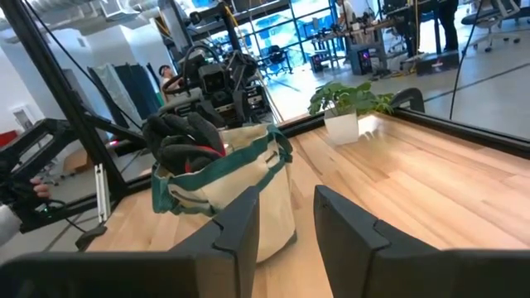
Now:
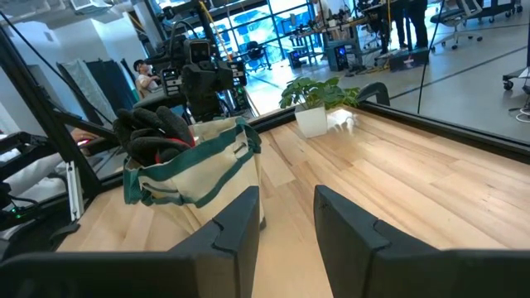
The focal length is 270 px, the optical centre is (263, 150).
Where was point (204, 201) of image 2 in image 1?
hidden
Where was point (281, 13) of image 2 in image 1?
[303, 17]
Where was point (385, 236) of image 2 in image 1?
on the gripper
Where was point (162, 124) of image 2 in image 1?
[192, 131]
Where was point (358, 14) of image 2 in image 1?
[383, 17]
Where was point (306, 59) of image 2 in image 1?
[328, 63]
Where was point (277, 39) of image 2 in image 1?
[299, 43]
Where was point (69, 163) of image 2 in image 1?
[97, 166]
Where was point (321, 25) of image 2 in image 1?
[344, 28]
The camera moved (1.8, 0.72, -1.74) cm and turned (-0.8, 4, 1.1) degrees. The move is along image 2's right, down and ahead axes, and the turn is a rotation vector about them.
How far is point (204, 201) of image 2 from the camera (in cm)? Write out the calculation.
In image 1: hidden, so can't triangulate
Estimated depth ≈ 31.3 cm
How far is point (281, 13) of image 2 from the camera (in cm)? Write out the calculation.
In image 1: (303, 17)
Lens distortion: small
With the camera's turn undone = (303, 17) rotated by (0.8, -4, -1.1) degrees = (282, 13)
Disparity in x = 282 − 281 = 1 px, too small to triangulate
Estimated depth ≈ 471.1 cm
